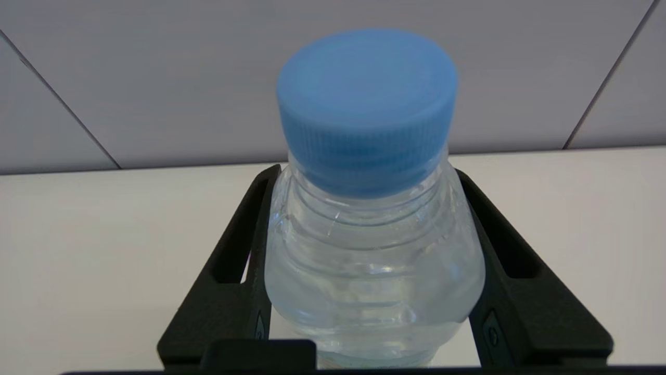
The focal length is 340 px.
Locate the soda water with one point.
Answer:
[372, 250]

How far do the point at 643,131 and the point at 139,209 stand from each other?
0.418 meters

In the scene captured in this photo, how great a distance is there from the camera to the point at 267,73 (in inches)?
9.24

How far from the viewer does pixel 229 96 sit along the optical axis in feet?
0.822

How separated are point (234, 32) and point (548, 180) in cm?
25.5

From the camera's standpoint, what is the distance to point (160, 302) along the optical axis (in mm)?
224

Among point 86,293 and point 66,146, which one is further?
point 66,146

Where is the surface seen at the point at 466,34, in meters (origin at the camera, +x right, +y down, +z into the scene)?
(0.081, -0.099, 0.209)

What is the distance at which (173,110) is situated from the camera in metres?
0.261

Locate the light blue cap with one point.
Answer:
(367, 104)

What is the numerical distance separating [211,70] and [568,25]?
0.761 feet

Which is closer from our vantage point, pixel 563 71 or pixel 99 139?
pixel 563 71

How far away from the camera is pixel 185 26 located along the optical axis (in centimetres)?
20.9

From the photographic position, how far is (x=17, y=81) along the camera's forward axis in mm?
244

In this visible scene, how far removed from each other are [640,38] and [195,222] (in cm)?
33.0

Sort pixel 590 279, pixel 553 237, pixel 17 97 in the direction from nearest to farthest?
pixel 590 279, pixel 553 237, pixel 17 97

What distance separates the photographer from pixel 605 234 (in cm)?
23.0

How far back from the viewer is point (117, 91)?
0.814 ft

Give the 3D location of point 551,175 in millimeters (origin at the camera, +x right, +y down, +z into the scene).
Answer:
(171, -14, 267)
